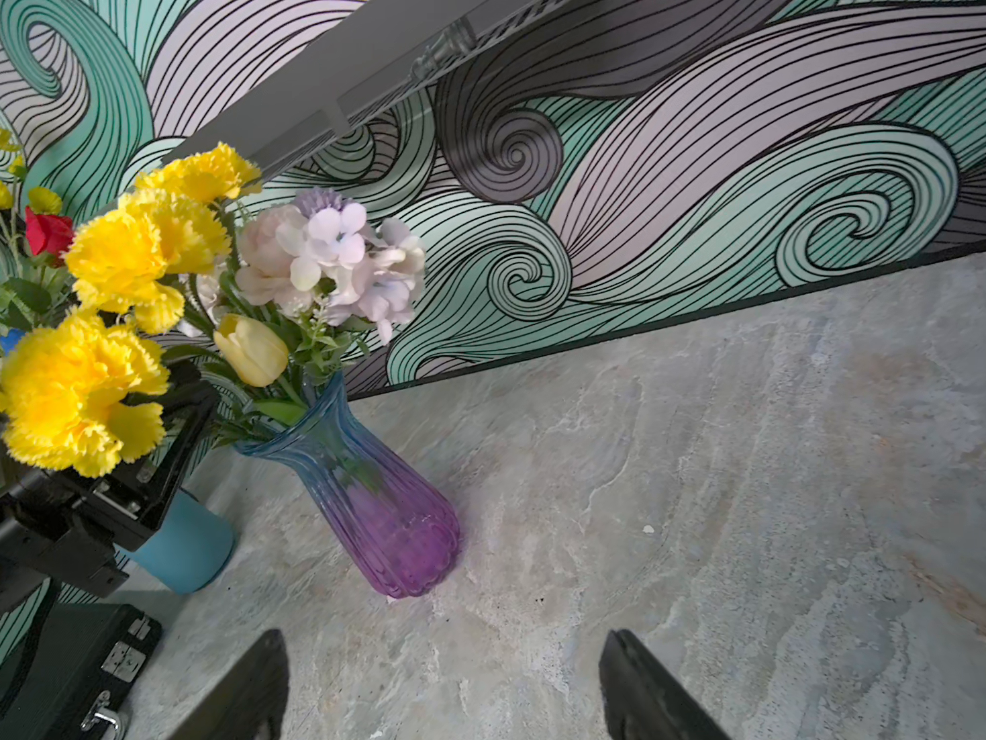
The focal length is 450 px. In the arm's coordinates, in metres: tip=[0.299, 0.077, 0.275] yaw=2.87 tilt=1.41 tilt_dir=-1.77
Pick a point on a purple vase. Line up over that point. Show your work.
Purple vase: pixel (392, 518)
Spot straight below the gripper: below the picture
Error right in the picture: about -0.132 m
Error up in the picture: about 0.214 m
Picture right, in the arm's axes = (cos(yaw), sin(yaw)) = (cos(2.87), sin(2.87)) = (-0.963, 0.268)
Picture up, in the arm's axes = (-sin(yaw), cos(yaw)) = (-0.268, -0.963)
Move = error right * picture right + error up * picture up = -0.132 * (-0.963, 0.268) + 0.214 * (-0.268, -0.963) = (0.070, -0.241) m
New position = tip + move = (0.299, 0.077) + (0.070, -0.241) = (0.369, -0.164) m
Length of the move = sqrt(0.070^2 + (-0.241)^2) = 0.251 m
Lined up before the move (within 0.02 m)? 0.251 >= 0.02, so no
